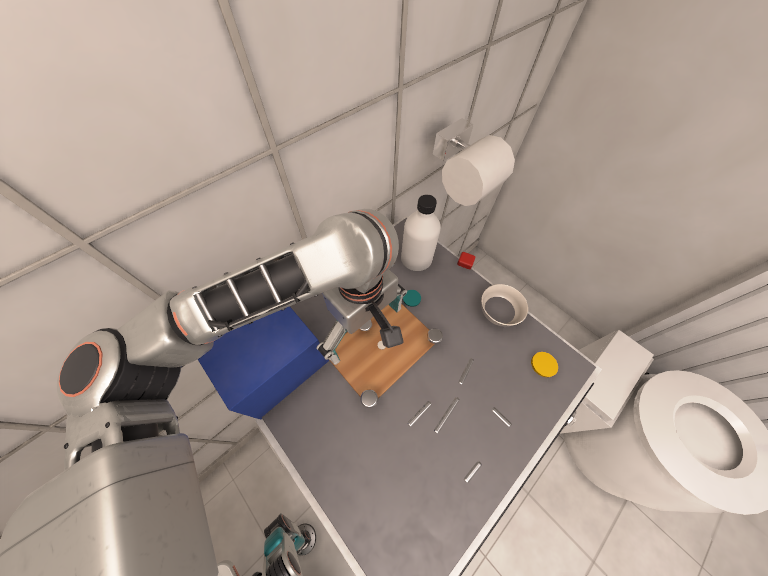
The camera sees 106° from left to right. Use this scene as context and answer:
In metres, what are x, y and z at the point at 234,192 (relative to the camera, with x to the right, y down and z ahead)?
(-0.257, -0.164, 0.500)

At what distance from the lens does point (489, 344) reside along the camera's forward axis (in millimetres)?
682

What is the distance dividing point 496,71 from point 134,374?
40.50 inches

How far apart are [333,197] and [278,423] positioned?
50.4 cm

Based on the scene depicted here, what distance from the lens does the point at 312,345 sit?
53.6 cm

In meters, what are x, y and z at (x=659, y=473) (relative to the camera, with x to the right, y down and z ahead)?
(0.904, 0.609, 0.956)

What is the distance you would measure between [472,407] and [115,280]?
681 mm

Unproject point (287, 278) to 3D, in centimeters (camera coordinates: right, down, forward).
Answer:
(-11.0, -1.1, 33.1)

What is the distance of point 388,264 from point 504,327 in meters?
0.479

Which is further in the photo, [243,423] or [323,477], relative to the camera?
[243,423]

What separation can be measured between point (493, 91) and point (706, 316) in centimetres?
113.4

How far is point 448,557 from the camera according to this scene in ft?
1.621

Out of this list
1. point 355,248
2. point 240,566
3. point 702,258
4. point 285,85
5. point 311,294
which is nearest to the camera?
point 355,248

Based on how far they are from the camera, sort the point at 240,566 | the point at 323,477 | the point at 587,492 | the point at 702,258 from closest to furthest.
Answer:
the point at 323,477
the point at 702,258
the point at 240,566
the point at 587,492

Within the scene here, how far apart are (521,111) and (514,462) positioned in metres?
1.146

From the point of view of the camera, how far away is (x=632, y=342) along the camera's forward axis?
1.145 m

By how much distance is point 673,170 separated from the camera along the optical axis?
970 millimetres

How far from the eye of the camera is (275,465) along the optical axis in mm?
1289

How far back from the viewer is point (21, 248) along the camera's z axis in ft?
1.165

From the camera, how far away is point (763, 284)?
0.911 meters

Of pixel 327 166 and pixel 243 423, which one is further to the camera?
pixel 243 423

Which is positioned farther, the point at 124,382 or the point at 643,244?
the point at 643,244

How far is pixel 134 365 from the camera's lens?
0.340 m
